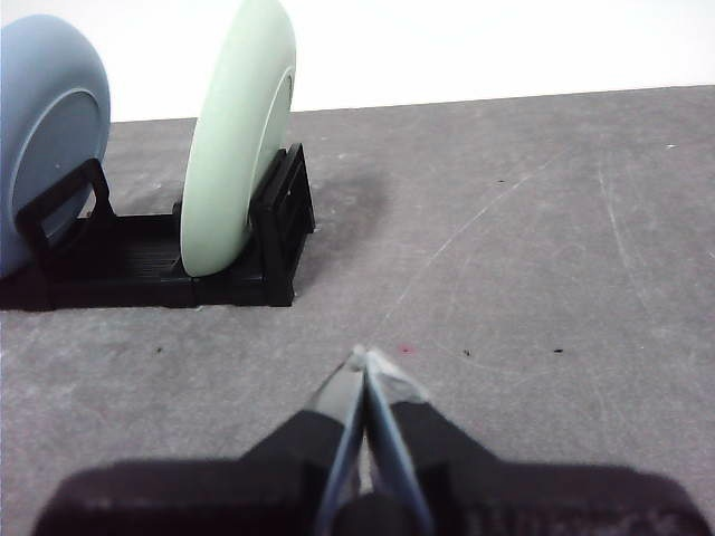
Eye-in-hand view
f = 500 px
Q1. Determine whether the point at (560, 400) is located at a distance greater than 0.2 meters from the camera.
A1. yes

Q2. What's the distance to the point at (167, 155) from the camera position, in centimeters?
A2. 63.1 centimeters

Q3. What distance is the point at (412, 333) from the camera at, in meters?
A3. 0.320 meters

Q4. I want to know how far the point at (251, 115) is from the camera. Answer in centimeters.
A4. 27.5 centimeters

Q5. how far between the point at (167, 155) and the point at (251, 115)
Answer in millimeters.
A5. 406 millimeters

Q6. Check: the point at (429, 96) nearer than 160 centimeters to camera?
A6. yes

